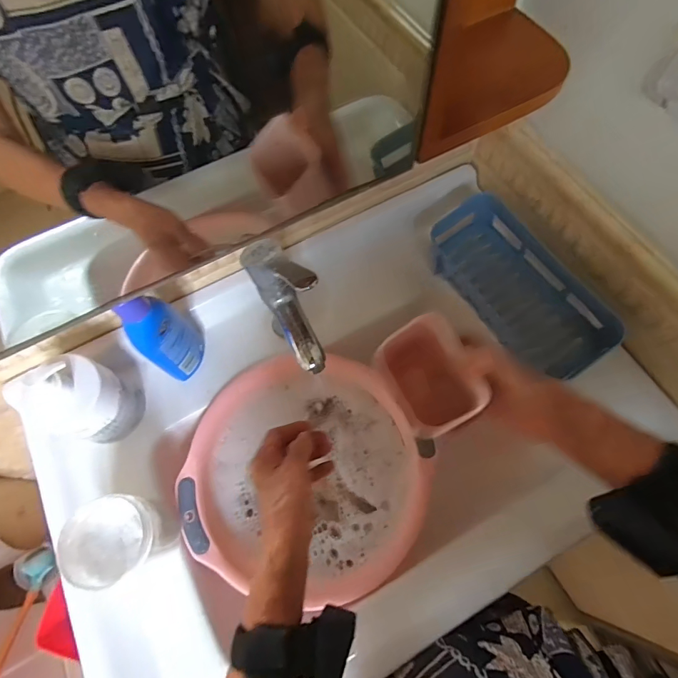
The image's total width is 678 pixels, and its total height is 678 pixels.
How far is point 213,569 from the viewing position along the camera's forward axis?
45.9 centimetres

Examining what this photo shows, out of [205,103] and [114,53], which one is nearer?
[114,53]

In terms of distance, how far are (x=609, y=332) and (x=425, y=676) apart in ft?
1.451

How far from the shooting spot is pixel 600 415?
32.9 cm

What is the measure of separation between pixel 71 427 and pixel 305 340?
0.900 feet

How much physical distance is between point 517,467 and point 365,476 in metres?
0.182

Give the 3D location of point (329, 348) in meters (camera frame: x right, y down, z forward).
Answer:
(-0.014, 0.014, 0.580)

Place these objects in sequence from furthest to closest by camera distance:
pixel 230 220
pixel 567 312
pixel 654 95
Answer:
1. pixel 230 220
2. pixel 567 312
3. pixel 654 95

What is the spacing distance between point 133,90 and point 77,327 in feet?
1.051

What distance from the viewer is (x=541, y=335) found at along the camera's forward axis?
0.578m

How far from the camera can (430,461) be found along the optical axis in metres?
0.499

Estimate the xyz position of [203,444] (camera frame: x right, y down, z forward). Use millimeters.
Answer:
(-172, 134, 517)

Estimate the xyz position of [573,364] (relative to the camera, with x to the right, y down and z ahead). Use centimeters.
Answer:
(32.2, 3.5, 55.9)

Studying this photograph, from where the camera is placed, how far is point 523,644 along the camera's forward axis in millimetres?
381

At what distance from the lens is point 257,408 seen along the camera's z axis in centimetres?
56.2

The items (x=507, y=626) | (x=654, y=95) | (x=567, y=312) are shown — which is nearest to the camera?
(x=654, y=95)

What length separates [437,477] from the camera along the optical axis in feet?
1.618

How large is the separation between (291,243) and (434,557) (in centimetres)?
43.2

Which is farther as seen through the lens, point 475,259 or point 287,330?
point 475,259

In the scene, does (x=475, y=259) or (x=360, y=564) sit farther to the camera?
(x=475, y=259)

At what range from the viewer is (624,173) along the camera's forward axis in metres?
0.424

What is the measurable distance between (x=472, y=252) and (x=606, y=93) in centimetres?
24.3

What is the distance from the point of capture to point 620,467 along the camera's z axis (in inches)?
12.68
